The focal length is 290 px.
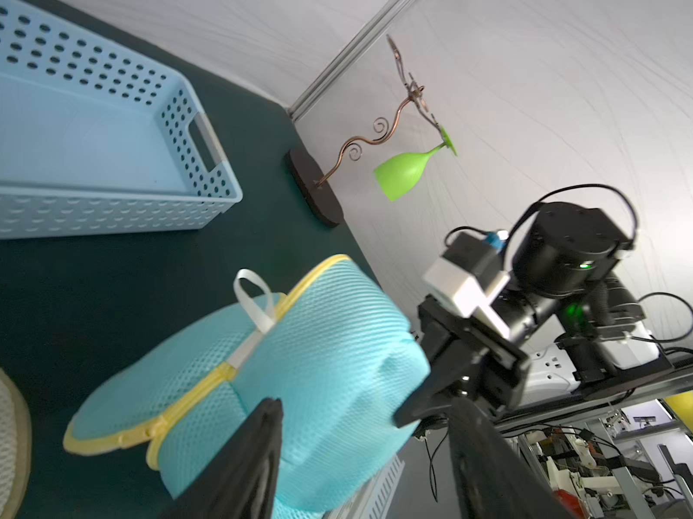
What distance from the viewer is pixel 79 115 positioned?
0.371 meters

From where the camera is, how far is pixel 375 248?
851 mm

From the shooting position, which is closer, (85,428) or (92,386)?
(85,428)

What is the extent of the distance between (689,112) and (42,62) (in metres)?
1.018

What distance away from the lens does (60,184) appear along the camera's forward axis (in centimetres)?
32.3

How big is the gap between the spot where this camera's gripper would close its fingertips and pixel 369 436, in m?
0.134

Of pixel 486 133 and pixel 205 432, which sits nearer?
pixel 205 432

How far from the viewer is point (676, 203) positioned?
0.540m

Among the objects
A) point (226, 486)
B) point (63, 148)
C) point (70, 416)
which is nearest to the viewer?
point (226, 486)

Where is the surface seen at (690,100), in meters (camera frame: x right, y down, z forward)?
(0.667, -0.288, 0.511)

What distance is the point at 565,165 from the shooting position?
0.617 meters

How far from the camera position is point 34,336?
26.2 centimetres

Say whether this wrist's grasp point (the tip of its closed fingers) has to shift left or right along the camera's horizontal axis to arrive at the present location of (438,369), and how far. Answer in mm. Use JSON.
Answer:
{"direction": "right", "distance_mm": 66}

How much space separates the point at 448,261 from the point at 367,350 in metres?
0.080

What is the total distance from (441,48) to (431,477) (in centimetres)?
91.2

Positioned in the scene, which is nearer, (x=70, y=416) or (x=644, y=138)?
(x=70, y=416)

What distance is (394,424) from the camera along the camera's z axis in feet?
0.713

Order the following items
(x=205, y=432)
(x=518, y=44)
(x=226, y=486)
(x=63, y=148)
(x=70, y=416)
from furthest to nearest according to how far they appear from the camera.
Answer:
(x=518, y=44), (x=63, y=148), (x=70, y=416), (x=205, y=432), (x=226, y=486)

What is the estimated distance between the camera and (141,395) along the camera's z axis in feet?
0.608

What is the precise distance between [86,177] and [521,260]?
18.23 inches

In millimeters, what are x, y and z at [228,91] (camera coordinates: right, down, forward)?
(-258, -349, 654)

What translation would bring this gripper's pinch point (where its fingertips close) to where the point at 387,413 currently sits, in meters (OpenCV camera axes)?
(0.023, 0.056, 0.115)

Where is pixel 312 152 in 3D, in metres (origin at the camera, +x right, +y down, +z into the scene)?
(-0.103, -0.311, 0.906)

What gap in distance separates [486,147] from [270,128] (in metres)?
0.531

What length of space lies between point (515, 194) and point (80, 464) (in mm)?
802

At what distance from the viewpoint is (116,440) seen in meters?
0.177

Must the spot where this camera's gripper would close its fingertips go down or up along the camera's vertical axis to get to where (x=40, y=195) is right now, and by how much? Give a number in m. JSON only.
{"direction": "up", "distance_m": 0.094}
